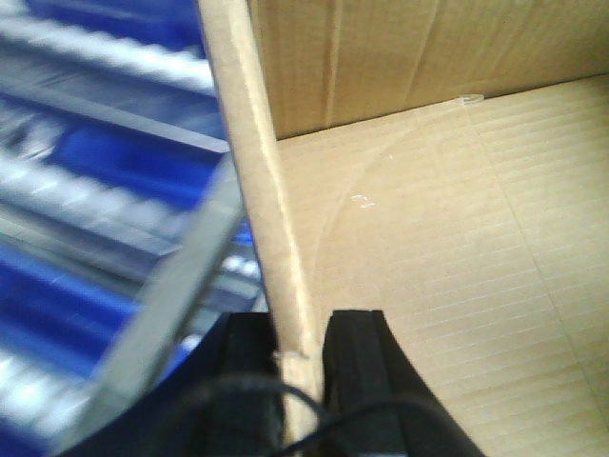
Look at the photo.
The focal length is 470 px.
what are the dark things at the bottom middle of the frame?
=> Black gripper fingers
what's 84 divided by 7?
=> 84 divided by 7 is 12.
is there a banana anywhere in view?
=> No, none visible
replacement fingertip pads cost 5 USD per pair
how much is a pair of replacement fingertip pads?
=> 5 USD
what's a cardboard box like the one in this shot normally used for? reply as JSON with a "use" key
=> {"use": "packing, storing or shipping items"}
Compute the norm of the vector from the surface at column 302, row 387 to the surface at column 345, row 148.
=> Close to 241mm.
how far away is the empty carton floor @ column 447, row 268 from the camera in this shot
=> 286mm, roughly.
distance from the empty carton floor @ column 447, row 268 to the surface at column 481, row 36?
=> I'd say 134mm.
